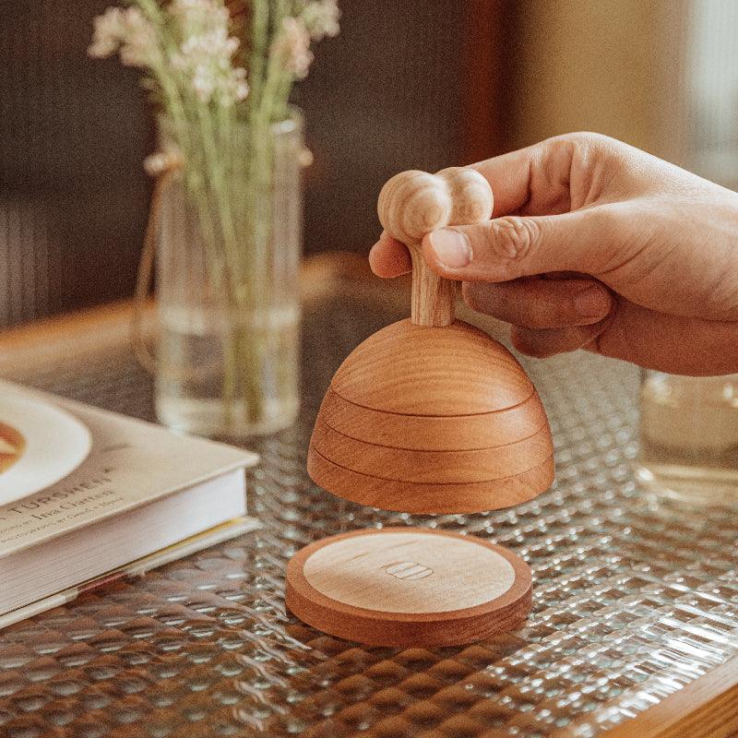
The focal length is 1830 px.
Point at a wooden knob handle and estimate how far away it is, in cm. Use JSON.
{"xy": [427, 215], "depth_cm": 64.8}
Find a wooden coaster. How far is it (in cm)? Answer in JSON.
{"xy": [408, 587], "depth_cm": 68.9}
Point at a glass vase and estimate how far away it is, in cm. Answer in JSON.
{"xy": [230, 285], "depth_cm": 90.1}
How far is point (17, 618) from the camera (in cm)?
68.2
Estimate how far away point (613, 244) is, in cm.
71.2
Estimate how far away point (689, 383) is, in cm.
83.9
